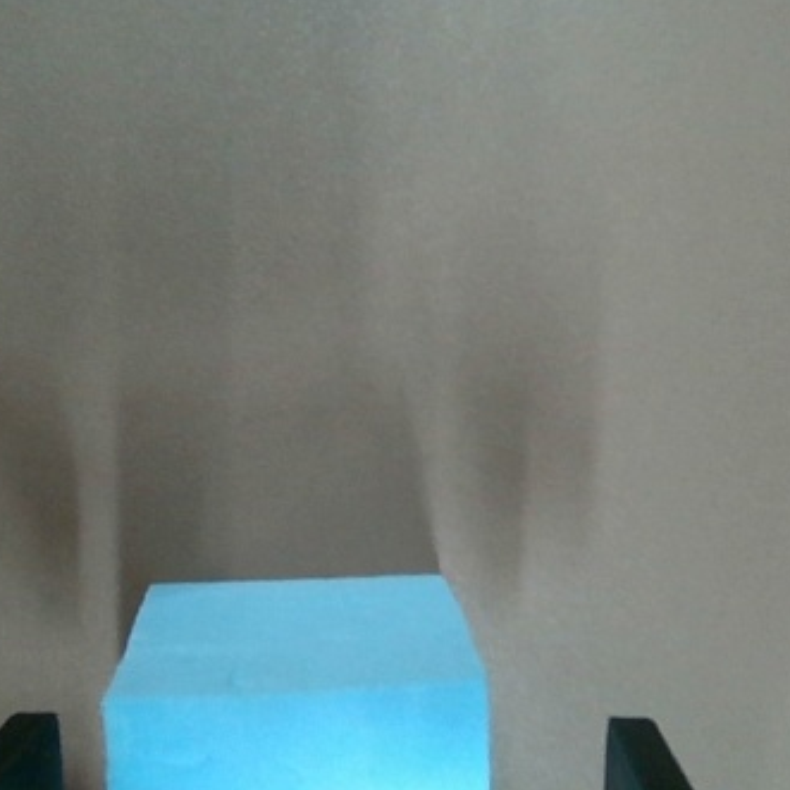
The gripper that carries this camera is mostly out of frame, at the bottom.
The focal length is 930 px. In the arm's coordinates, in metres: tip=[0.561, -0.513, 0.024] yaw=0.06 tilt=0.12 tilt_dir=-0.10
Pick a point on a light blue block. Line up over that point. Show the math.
Light blue block: at (301, 781)
Going straight down, the gripper lands at: (333, 770)
Gap right in the picture ≈ -0.005 m
Gap up in the picture ≈ 0.016 m
Picture right, in the arm's axes = (cos(yaw), sin(yaw)) = (cos(0.06), sin(0.06)) = (0.998, 0.060)
Picture up, in the arm's axes = (-sin(yaw), cos(yaw)) = (-0.060, 0.998)
Move = gap right × picture right + gap up × picture up = -0.005 × (0.998, 0.060) + 0.016 × (-0.060, 0.998) = (-0.006, 0.016) m
Target = tip + move = (0.561, -0.513) + (-0.006, 0.016) = (0.555, -0.497) m
Length of the move = √((-0.006)² + 0.016²) = 0.017 m
Lined up before moving (within 0.02 m)? 0.017 < 0.02, so yes
